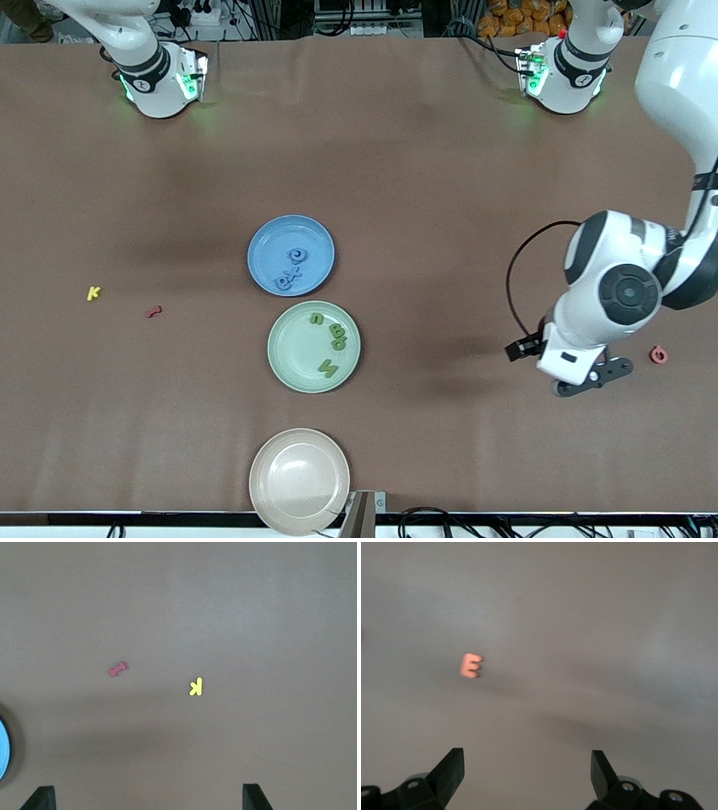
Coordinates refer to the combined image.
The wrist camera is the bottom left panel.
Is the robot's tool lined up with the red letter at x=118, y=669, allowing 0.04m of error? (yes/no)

no

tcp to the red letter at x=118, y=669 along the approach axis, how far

roughly 43.4cm

